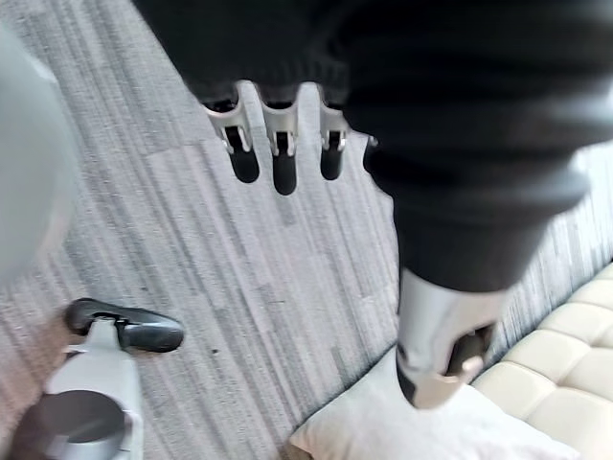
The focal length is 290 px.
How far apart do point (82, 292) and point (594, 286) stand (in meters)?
1.581

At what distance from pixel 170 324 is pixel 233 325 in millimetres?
124

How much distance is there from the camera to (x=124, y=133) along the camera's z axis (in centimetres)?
51.6

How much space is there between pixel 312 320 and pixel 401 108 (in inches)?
27.20

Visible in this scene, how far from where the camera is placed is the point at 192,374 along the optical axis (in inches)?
23.29

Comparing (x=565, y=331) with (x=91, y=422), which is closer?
(x=91, y=422)

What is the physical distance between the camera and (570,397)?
2.362ft

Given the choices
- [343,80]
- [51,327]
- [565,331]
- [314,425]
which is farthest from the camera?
[565,331]

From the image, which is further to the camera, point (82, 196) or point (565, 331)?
point (565, 331)

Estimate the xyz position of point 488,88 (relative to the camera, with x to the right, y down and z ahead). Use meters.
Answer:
(0.028, -0.024, 0.048)

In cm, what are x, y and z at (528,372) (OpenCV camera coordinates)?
(60.9, 38.6, 83.4)

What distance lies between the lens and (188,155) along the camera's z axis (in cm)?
56.0

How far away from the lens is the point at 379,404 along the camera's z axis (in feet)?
2.150

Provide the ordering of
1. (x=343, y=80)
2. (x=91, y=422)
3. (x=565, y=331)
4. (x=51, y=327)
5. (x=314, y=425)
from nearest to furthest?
(x=343, y=80) < (x=91, y=422) < (x=51, y=327) < (x=314, y=425) < (x=565, y=331)

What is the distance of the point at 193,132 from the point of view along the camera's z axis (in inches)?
22.13

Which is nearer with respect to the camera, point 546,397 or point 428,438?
point 428,438

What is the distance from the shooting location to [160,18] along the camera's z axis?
0.219ft

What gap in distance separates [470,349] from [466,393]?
0.691m

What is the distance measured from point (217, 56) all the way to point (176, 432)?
719 millimetres

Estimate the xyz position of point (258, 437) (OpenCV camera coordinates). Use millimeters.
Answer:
(-131, 454, 662)

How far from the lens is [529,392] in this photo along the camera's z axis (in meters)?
0.771

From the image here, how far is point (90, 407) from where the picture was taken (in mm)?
281

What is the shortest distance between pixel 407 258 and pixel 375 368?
0.765 metres
